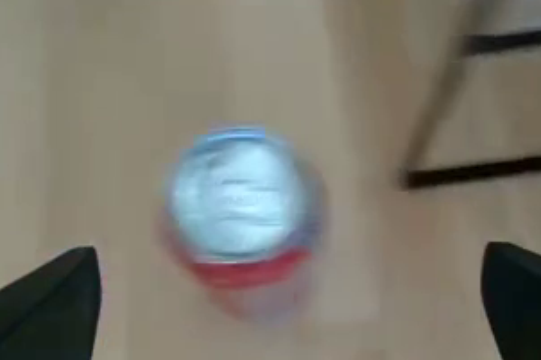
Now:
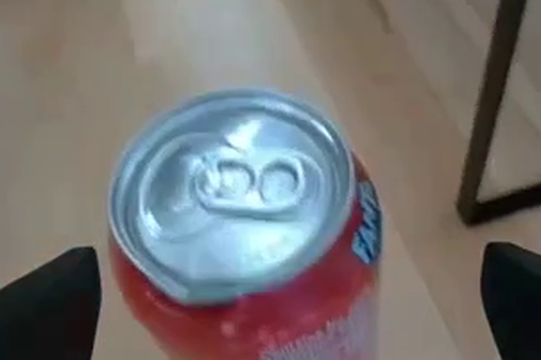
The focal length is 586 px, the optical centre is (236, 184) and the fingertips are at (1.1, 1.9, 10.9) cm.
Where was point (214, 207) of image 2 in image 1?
[226, 209]
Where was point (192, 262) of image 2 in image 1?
[207, 239]
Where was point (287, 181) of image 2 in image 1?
[273, 199]
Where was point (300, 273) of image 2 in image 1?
[270, 256]
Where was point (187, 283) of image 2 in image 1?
[202, 251]
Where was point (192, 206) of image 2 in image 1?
[213, 204]
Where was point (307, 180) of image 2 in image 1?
[285, 200]
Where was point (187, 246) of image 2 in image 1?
[205, 228]
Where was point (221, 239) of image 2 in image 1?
[228, 228]
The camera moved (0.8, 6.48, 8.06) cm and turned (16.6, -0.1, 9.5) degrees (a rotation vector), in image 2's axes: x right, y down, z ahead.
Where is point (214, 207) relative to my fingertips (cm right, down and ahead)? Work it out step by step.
In image 1: (226, 209)
Lens distortion: small
Corrected for the turn = (226, 209) rotated by (-16.6, 0.1, -9.5) degrees = (246, 387)
Disparity in y = 387 - 207 = 180 px
Pixels from centre = 387 - 184 = 203 px
Depth = (focal length · move down - pixels from centre · move ahead) / disparity = (586 · 6.48 - 203 · 8.06) / 180 = (3797.28 - 1636.18) / 180 = 2161.1 / 180 = 12.0 cm
Right of the camera = (x - centre x) · depth / focal length = (214 - 236) · 12.0 / 586 = -0.5 cm
Down from the camera = (y - centre y) · depth / focal length = (207 - 184) · 12.0 / 586 = 0.5 cm
From the fingertips = (right, down, depth) - fingertips = (-0.5, 0.5, 12.0) - (1.1, 1.9, 10.9) = (-1.6, -1.4, 1.1) cm
Between the fingers? maybe
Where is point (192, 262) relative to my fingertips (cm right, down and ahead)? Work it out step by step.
In image 1: (207, 239)
Lens distortion: small
Corrected for the turn = (207, 239) rotated by (-16.6, 0.1, -9.5) degrees = (231, 424)
Disparity in y = 424 - 262 = 162 px
Pixels from centre = 424 - 184 = 240 px
Depth = (focal length · move down - pixels from centre · move ahead) / disparity = (586 · 6.48 - 240 · 8.06) / 162 = (3797.28 - 1934.4) / 162 = 1862.88 / 162 = 11.5 cm
Right of the camera = (x - centre x) · depth / focal length = (192 - 236) · 11.5 / 586 = -0.9 cm
Down from the camera = (y - centre y) · depth / focal length = (262 - 184) · 11.5 / 586 = 1.5 cm
From the fingertips = (right, down, depth) - fingertips = (-0.9, 1.5, 11.5) - (1.1, 1.9, 10.9) = (-2.0, -0.4, 0.6) cm
Between the fingers? maybe
